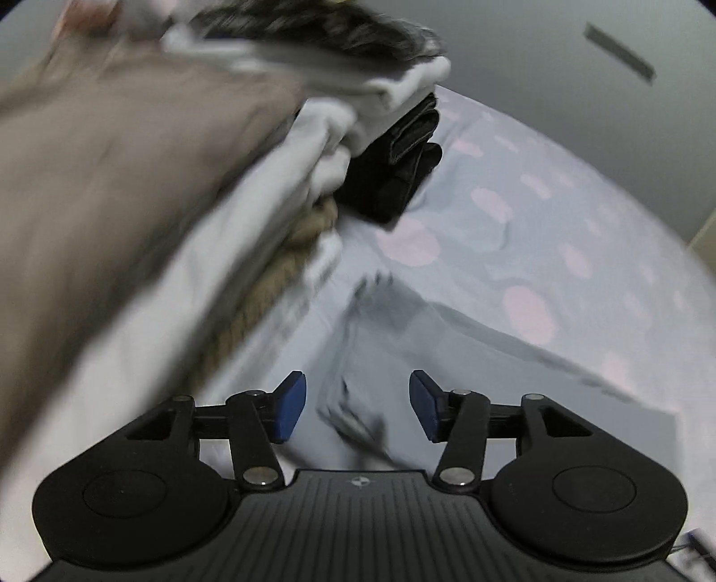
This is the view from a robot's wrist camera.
farther one between the point at column 250, row 298 and the point at column 448, row 300	The point at column 448, row 300
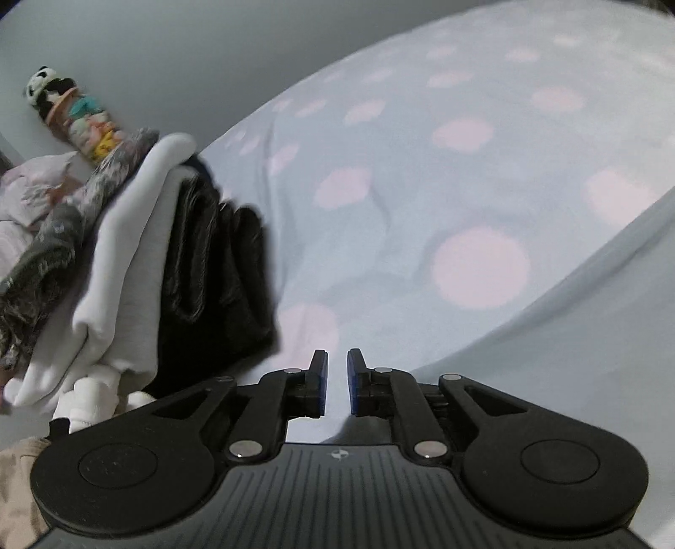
farther one between the point at column 559, row 341 and the point at column 257, row 139	The point at column 257, row 139
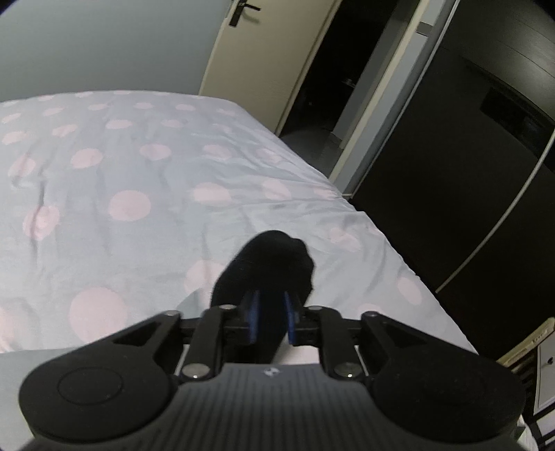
farther one between the point at column 438, row 78 and the point at column 191, row 298	The point at column 438, row 78
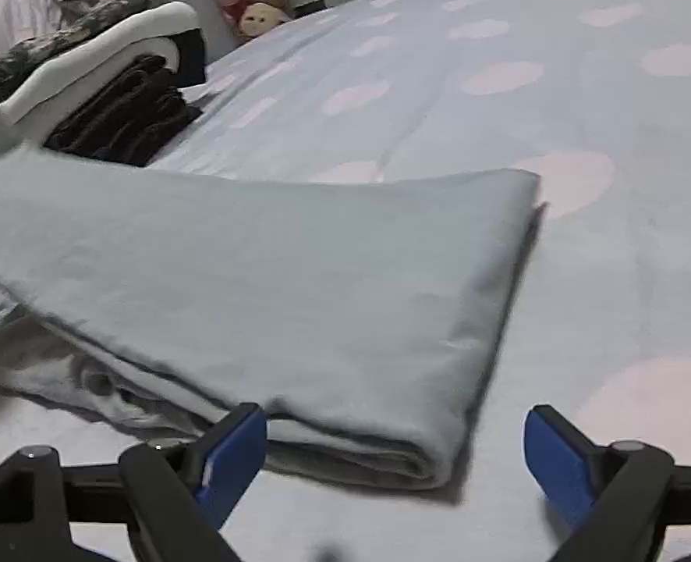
farther one between the point at column 277, row 309 and the point at column 584, row 114	The point at column 584, row 114
